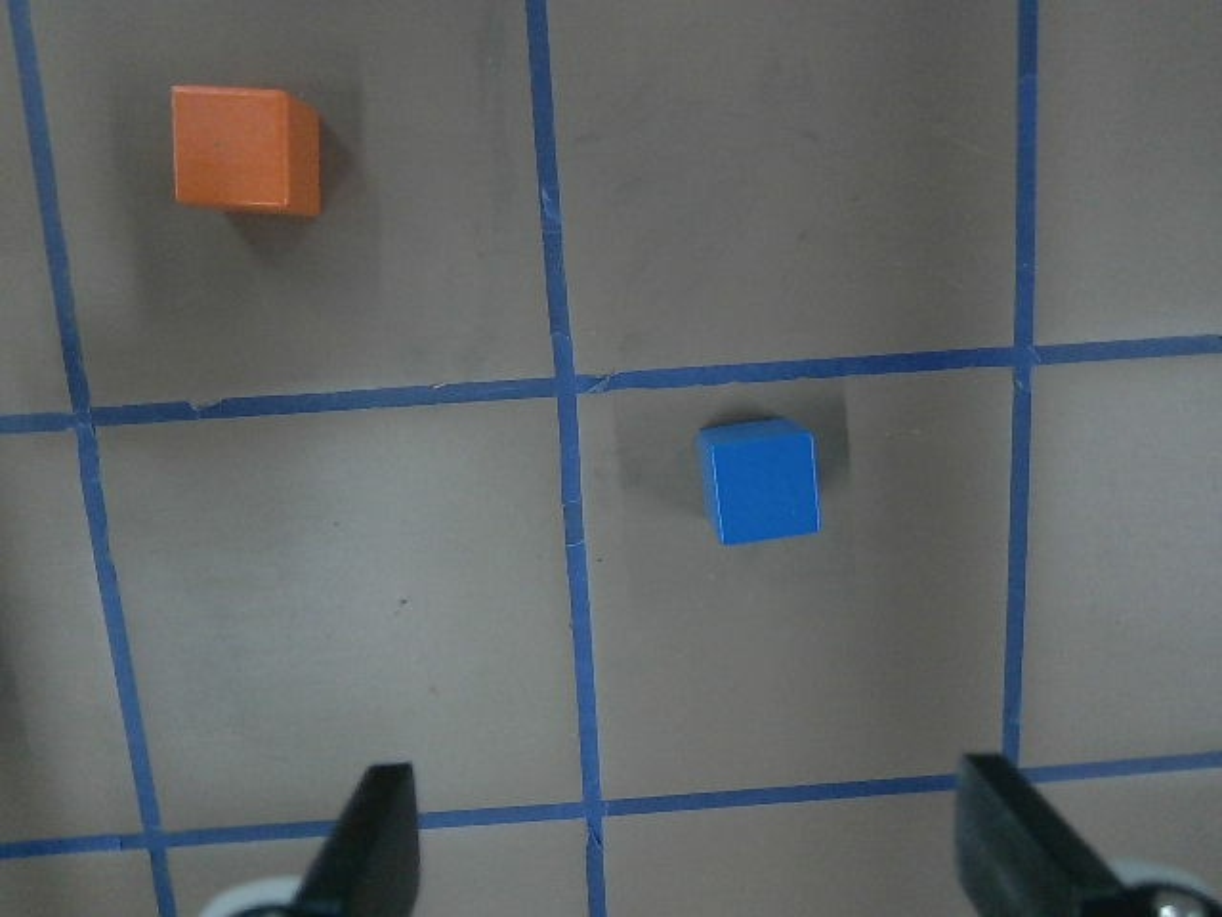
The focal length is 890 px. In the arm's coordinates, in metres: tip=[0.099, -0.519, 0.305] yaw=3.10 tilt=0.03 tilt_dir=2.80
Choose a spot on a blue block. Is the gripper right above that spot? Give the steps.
Blue block: pixel (760, 467)
Spot straight below the gripper: (621, 499)
Offset right in the image ≈ 0.063 m
Offset up in the image ≈ 0.022 m
Image right, in the arm's axes = (cos(yaw), sin(yaw)) = (cos(3.10), sin(3.10)) = (-0.999, 0.042)
Image up, in the arm's axes = (-sin(yaw), cos(yaw)) = (-0.042, -0.999)
Move = offset right × image right + offset up × image up = 0.063 × (-0.999, 0.042) + 0.022 × (-0.042, -0.999) = (-0.064, -0.019) m
Goal = tip + move = (0.099, -0.519) + (-0.064, -0.019) = (0.035, -0.538) m
Length of the move = √((-0.064)² + (-0.019)²) = 0.067 m
Lined up (within 0.02 m)? 0.067 ≥ 0.02, so no
